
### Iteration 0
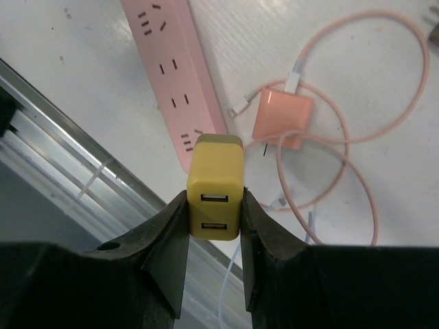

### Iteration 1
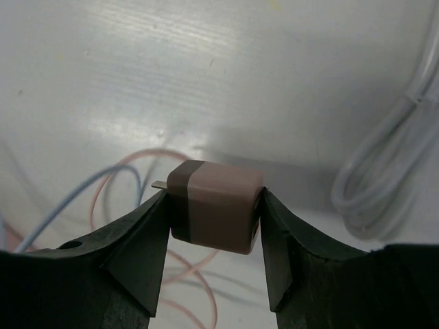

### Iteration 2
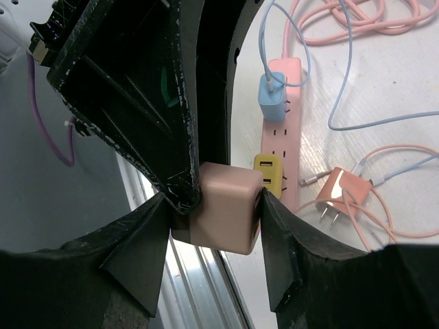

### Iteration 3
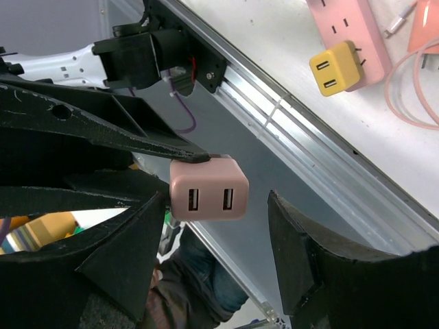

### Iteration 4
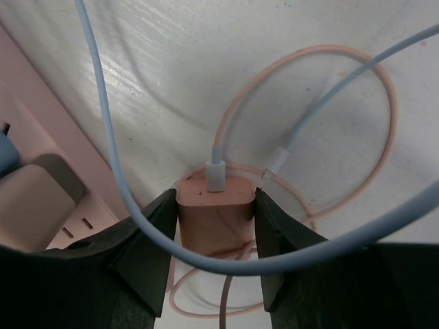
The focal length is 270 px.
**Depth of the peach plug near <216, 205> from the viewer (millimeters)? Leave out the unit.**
126

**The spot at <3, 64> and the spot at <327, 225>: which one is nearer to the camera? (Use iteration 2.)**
spot at <327, 225>

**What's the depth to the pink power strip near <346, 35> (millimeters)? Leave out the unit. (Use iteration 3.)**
262

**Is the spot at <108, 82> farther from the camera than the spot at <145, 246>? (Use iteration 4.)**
yep

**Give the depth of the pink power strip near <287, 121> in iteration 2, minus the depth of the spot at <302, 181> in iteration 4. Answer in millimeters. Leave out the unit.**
159

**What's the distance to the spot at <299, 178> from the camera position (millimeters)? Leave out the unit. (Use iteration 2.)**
327

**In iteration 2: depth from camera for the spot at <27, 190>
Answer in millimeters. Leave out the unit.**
445

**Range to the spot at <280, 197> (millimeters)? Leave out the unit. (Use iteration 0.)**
268

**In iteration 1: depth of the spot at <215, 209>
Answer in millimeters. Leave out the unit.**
127

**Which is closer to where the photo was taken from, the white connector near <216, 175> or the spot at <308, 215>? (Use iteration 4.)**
white connector near <216, 175>

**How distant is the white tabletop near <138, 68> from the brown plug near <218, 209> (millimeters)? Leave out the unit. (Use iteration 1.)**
106

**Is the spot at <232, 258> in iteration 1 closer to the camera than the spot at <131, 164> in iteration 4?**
nope

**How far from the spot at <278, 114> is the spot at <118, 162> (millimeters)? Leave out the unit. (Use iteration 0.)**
180

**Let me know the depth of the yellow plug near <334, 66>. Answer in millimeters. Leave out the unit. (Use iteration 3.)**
240

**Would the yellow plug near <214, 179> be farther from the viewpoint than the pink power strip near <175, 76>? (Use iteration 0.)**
nope

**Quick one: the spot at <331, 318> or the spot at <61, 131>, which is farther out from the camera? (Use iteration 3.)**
spot at <61, 131>

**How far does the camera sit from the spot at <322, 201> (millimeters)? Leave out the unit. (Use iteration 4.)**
174

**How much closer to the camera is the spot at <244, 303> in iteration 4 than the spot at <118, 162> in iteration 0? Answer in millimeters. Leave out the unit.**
77

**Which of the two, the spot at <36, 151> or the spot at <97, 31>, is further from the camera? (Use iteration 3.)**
spot at <97, 31>

